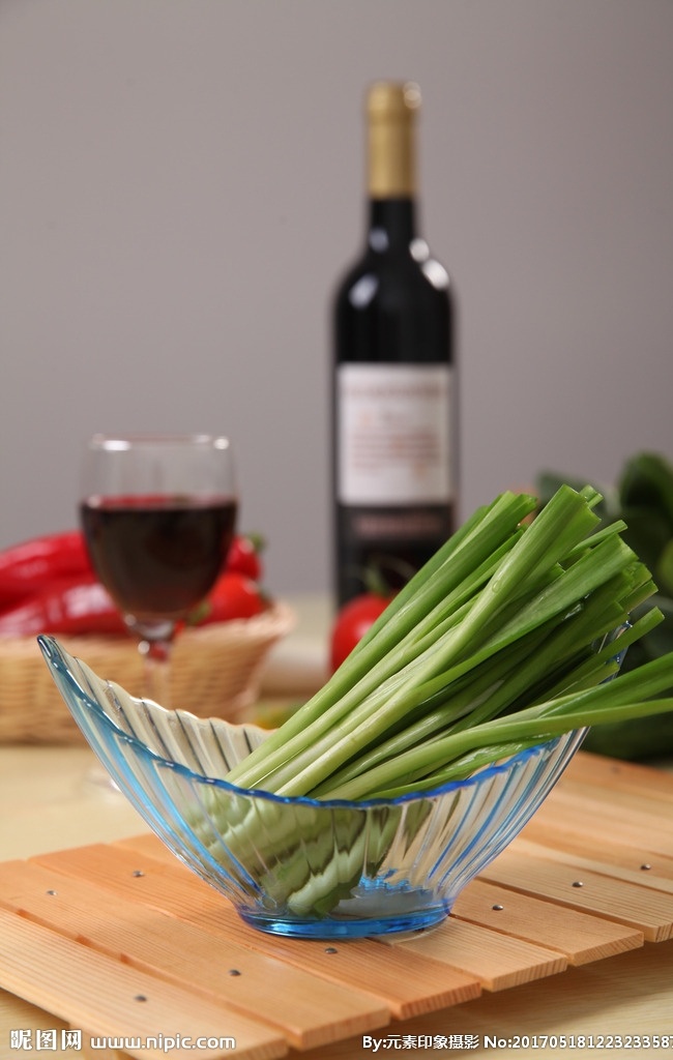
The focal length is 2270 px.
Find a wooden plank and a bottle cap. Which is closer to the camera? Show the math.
Wooden plank: at (222, 918), depth ≈ 85.6 cm
Bottle cap: at (391, 138), depth ≈ 132.2 cm
Compare the depths: 85.6 < 132.2
Answer: wooden plank
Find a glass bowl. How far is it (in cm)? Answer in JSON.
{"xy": [301, 835], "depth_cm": 81.5}
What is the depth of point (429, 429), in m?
1.28
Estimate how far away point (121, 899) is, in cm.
87.7
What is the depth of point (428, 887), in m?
0.84
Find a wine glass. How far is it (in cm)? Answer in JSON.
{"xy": [158, 532], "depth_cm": 111.6}
